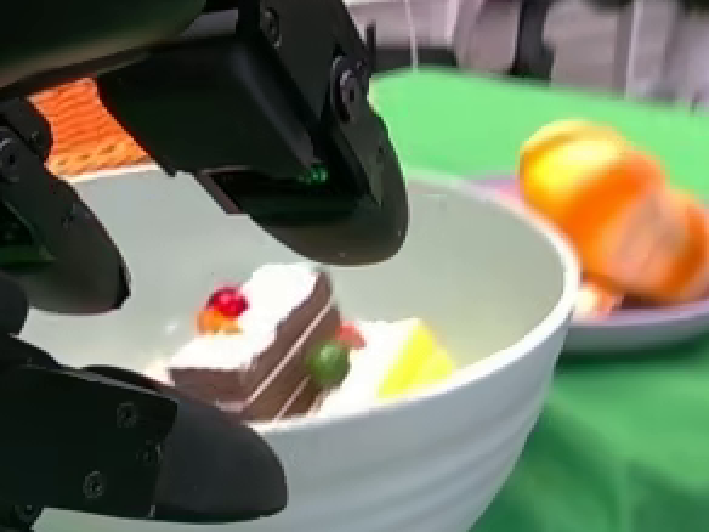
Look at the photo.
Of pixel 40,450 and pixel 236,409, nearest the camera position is pixel 40,450.
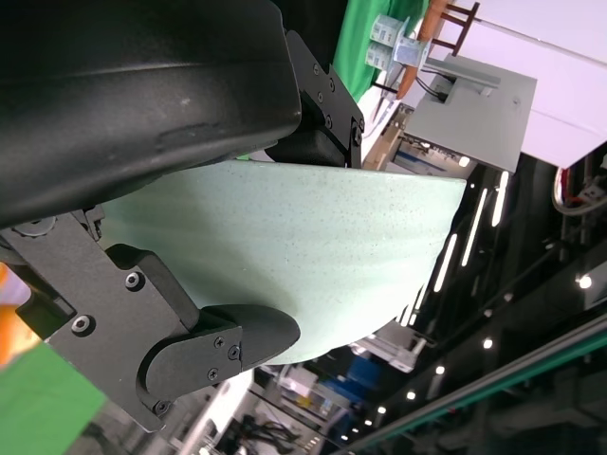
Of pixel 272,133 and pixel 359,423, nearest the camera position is pixel 272,133.
